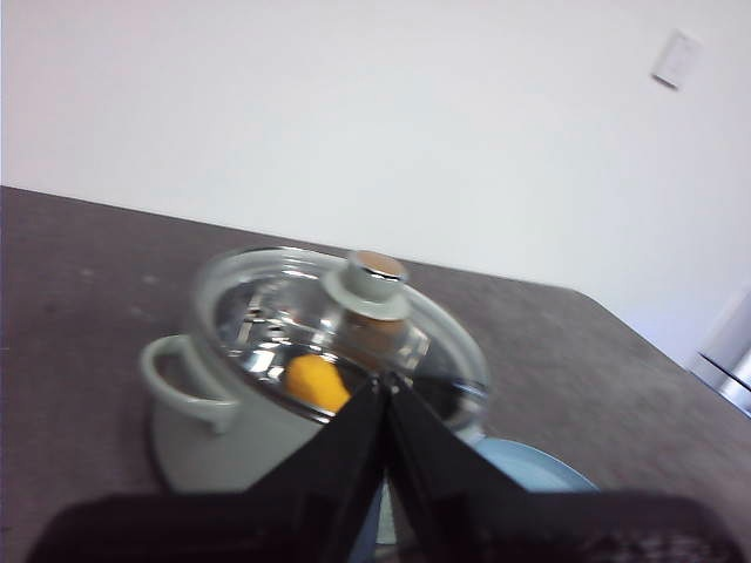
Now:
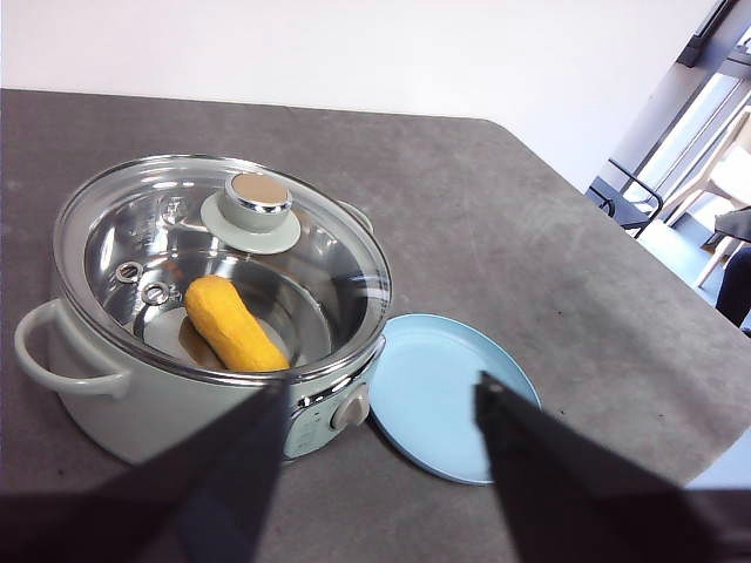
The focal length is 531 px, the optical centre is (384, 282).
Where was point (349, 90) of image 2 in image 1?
[443, 248]
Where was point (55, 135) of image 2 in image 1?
[192, 250]
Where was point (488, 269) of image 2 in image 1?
[582, 417]
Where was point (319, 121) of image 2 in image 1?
[414, 270]
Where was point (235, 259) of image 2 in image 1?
[333, 355]
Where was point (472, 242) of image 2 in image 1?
[563, 390]
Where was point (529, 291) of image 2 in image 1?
[630, 447]
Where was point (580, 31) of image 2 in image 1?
[665, 215]
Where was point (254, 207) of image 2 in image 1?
[374, 274]
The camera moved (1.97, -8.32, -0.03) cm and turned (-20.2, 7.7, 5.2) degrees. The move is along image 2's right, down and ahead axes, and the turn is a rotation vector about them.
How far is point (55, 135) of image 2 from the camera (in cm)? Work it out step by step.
In image 1: (192, 250)
Lens distortion: small
Without the rotation = (192, 250) rotated by (20.2, -7.7, -5.2) degrees = (73, 65)
Parallax in y = 65 - 135 = -70 px
Pixels from centre = 65 - 282 = -217 px
Depth = (focal length * move down - pixels from centre * move ahead) / parallax = (531 * (-8.32) - (-217) * (-0.03)) / (-70) = (-4417.92 - 6.51) / (-70) = -4424.43 / (-70) = 63.2 cm
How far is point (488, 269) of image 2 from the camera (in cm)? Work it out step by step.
In image 1: (582, 417)
Lens distortion: small
Without the rotation = (582, 417) rotated by (20.2, -7.7, -5.2) degrees = (503, 211)
Parallax in y = 211 - 269 = -58 px
Pixels from centre = 211 - 282 = -71 px
Depth = (focal length * move down - pixels from centre * move ahead) / parallax = (531 * (-8.32) - (-71) * (-0.03)) / (-58) = (-4417.92 - 2.13) / (-58) = -4420.05 / (-58) = 76.2 cm
